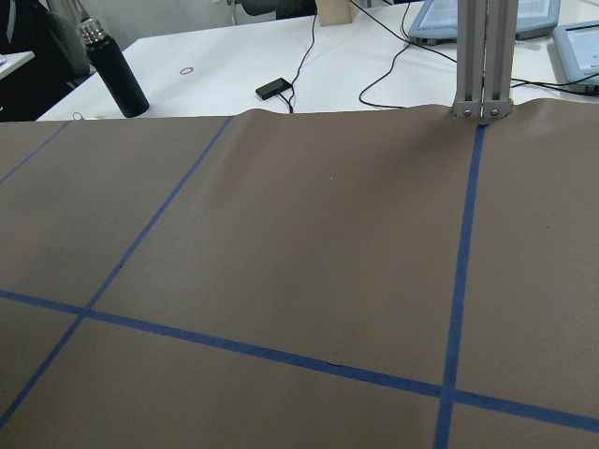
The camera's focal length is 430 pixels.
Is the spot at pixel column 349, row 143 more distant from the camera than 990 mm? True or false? false
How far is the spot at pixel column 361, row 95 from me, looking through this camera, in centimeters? It's roughly 89 cm from the lens.
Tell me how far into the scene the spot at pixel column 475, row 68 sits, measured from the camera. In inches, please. It's roughly 20 in from the lens.
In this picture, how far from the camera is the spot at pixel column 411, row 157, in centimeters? Approximately 55 cm.
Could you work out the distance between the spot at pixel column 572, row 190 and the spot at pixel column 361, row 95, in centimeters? Estimated: 52 cm.
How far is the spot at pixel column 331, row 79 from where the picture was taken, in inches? Depth: 38 in.
